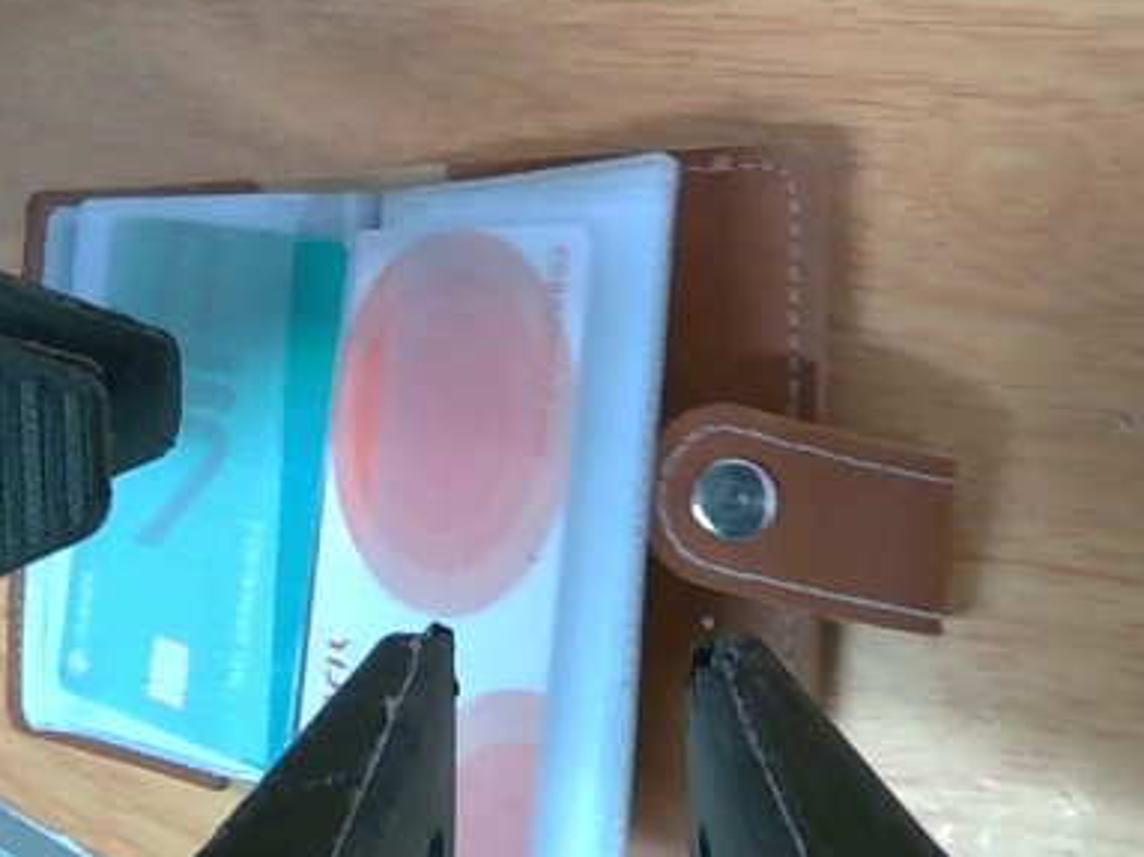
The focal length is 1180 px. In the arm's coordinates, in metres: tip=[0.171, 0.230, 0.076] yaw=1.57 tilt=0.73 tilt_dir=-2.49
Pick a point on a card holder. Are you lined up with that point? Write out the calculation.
Card holder: at (846, 512)
Spot straight below the gripper: (762, 613)
Gap right in the image ≈ 0.008 m
Gap up in the image ≈ 0.011 m
Image right, in the arm's axes = (cos(yaw), sin(yaw)) = (cos(1.57), sin(1.57)) = (0.001, 1.000)
Image up, in the arm's axes = (-sin(yaw), cos(yaw)) = (-1.000, 0.001)
Move = gap right × image right + gap up × image up = 0.008 × (0.001, 1.000) + 0.011 × (-1.000, 0.001) = (-0.011, 0.008) m
Goal = tip + move = (0.171, 0.230) + (-0.011, 0.008) = (0.160, 0.238) m
Distance to move = √((-0.011)² + 0.008²) = 0.014 m
Lined up (within 0.02 m)? 0.014 < 0.02, so yes
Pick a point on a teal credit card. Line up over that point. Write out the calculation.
Teal credit card: at (189, 595)
Spot straight below the gripper: (762, 613)
Gap right in the image ≈ -0.102 m
Gap up in the image ≈ -0.008 m
Image right, in the arm's axes = (cos(yaw), sin(yaw)) = (cos(1.57), sin(1.57)) = (0.001, 1.000)
Image up, in the arm's axes = (-sin(yaw), cos(yaw)) = (-1.000, 0.001)
Move = gap right × image right + gap up × image up = -0.102 × (0.001, 1.000) + (-0.008) × (-1.000, 0.001) = (0.008, -0.102) m
Goal = tip + move = (0.171, 0.230) + (0.008, -0.102) = (0.179, 0.128) m
Distance to move = √(0.008² + (-0.102)²) = 0.102 m
Lined up before moving (within 0.02 m)? 0.102 ≥ 0.02, so no
